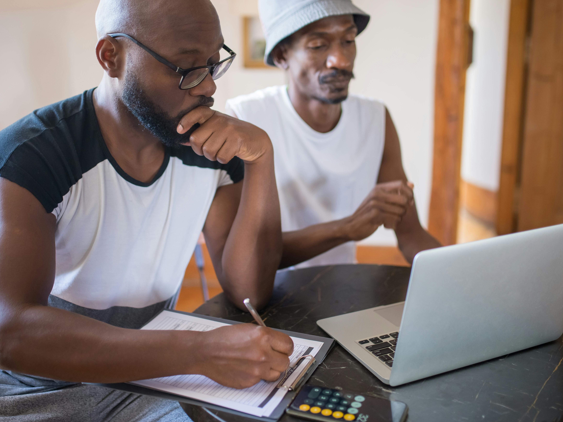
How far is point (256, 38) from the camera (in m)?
3.006
